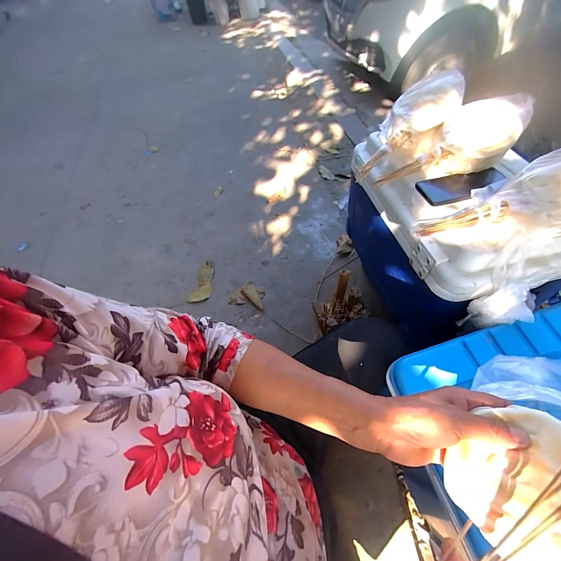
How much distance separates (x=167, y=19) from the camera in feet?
6.532

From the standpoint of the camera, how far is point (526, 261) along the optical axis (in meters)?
0.459

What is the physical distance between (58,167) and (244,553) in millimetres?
2089

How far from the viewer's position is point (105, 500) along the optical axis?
0.149 metres

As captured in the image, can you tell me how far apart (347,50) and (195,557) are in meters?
2.416

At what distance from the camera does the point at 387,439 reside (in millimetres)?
248

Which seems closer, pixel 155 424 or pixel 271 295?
pixel 155 424

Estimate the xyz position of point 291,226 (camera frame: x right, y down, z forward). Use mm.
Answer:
(53, -251, 1279)

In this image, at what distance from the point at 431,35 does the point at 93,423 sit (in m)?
2.035

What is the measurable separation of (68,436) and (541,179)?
2.005 feet

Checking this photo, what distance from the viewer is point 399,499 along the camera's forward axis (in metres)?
0.666

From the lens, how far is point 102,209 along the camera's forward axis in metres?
1.370

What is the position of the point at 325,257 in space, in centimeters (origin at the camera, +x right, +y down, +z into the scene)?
(19.2, -9.9, 117.2)

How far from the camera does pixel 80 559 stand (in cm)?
13.3

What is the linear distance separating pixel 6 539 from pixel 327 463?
79.8 centimetres

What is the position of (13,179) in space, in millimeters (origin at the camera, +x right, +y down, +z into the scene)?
(-1529, -579, 1570)

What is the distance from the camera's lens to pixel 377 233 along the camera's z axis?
0.705m

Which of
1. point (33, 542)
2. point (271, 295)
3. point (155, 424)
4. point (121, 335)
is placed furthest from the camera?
point (271, 295)

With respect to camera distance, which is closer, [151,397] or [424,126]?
[151,397]

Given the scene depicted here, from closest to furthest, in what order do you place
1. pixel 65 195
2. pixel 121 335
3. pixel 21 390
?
pixel 21 390 → pixel 121 335 → pixel 65 195

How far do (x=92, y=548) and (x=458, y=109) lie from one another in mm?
766

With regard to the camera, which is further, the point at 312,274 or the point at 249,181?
the point at 249,181

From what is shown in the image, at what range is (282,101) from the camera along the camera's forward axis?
202.8cm
